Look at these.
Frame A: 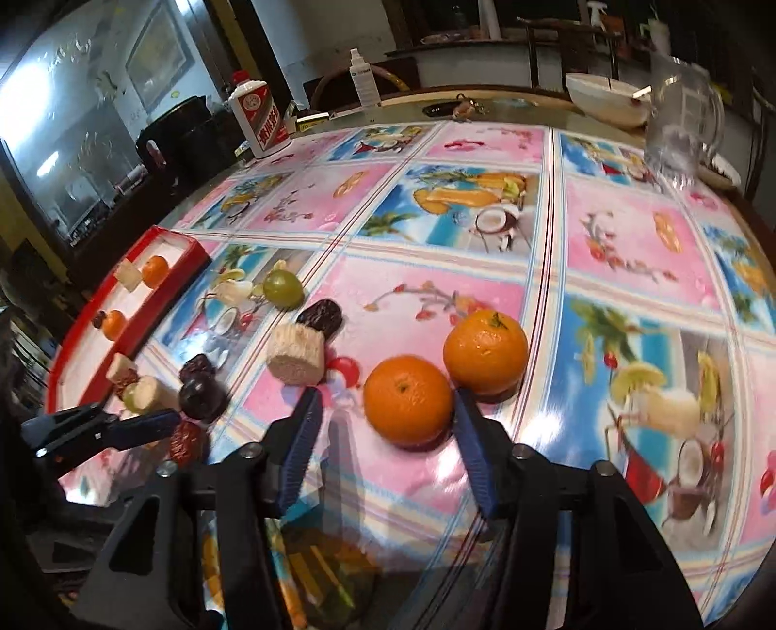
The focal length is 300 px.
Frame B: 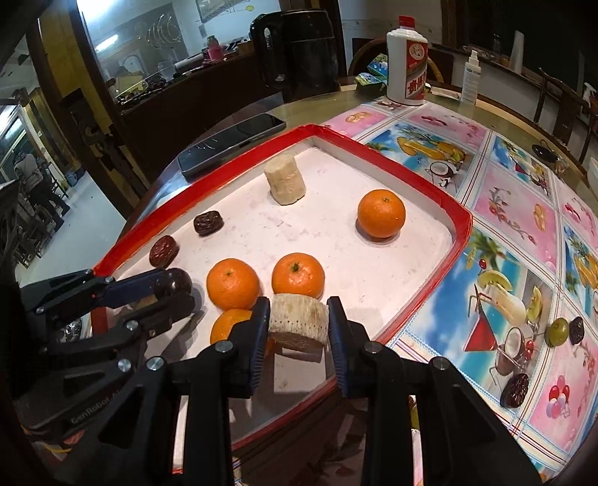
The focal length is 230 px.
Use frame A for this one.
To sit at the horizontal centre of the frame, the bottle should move right.
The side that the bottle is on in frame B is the right.
